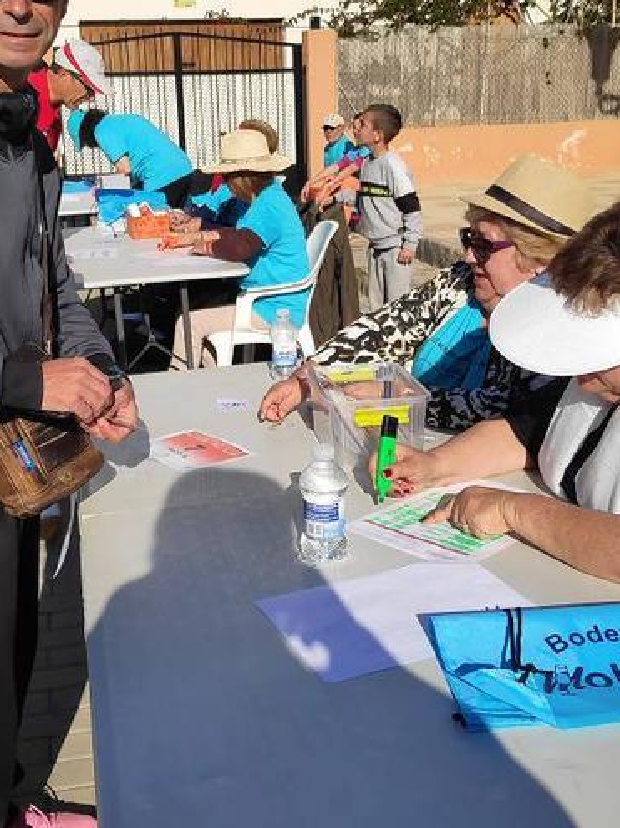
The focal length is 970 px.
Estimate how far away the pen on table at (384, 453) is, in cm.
211.5
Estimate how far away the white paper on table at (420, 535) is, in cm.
190.1
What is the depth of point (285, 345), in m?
3.180
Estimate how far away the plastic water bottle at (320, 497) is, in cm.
180.6
